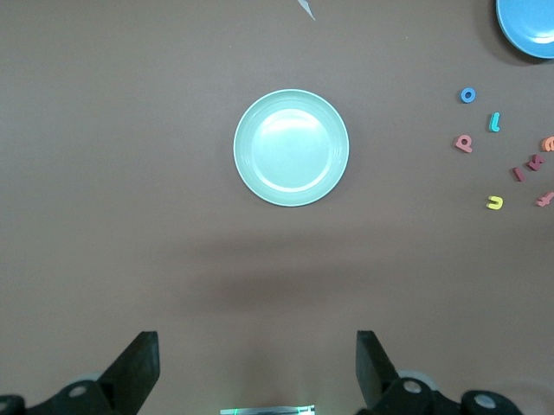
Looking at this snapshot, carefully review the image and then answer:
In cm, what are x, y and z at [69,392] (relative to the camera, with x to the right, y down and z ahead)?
(-6.4, 5.5, 10.1)

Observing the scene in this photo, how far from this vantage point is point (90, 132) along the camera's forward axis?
587mm

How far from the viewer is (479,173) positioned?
612 millimetres

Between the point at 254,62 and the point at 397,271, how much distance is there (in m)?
0.463

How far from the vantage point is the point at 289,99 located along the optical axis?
57.1 centimetres

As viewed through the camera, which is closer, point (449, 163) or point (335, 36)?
point (335, 36)

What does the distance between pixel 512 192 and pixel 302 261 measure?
0.413m

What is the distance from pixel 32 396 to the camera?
672mm

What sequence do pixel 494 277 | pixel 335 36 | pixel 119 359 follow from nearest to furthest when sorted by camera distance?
pixel 119 359 → pixel 335 36 → pixel 494 277

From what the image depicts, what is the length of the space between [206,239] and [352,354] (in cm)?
37.0

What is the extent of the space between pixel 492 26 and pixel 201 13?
0.495 metres

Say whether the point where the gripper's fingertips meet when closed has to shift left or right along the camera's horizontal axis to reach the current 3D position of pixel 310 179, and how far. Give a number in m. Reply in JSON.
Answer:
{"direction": "right", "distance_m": 0.065}

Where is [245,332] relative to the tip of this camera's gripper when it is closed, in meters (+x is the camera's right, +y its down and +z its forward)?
(-0.057, 0.176, 0.493)

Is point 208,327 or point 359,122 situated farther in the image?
point 208,327

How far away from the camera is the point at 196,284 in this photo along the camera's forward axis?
638 mm

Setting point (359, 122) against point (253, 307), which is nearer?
point (359, 122)

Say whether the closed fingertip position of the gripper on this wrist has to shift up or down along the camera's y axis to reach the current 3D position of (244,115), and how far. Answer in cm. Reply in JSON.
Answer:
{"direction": "up", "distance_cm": 22.3}

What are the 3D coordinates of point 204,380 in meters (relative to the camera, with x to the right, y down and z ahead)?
(-0.152, 0.343, 0.674)

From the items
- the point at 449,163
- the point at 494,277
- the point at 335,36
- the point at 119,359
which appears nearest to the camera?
the point at 119,359

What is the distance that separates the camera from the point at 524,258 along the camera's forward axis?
642 millimetres

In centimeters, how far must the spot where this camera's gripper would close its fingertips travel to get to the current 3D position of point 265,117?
47.5

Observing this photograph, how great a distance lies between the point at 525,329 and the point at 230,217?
0.629 meters

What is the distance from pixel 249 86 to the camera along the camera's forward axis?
579mm

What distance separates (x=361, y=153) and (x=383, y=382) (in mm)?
527

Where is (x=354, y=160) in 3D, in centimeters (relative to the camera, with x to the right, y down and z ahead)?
(13.4, -9.2, 60.4)

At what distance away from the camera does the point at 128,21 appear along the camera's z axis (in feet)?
1.827

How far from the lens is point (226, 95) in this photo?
0.581m
